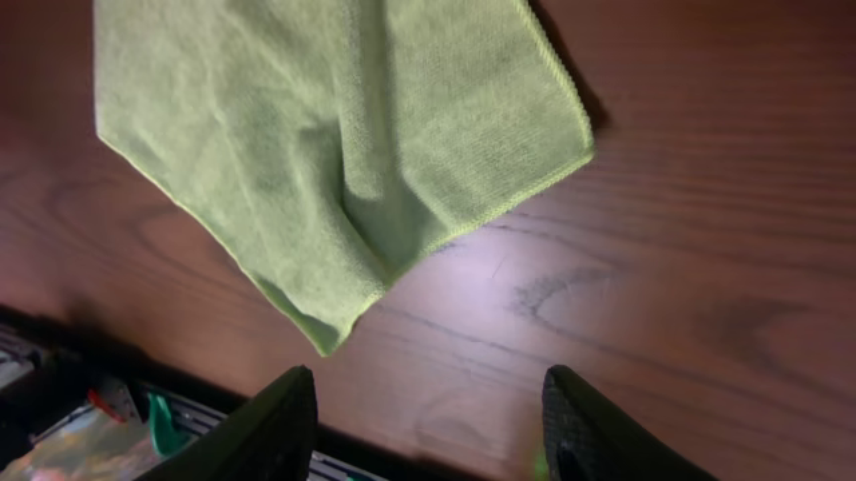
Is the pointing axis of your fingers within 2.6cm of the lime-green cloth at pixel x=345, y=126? No
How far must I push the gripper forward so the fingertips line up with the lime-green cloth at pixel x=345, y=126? 14.4cm
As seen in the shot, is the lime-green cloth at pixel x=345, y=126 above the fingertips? Yes
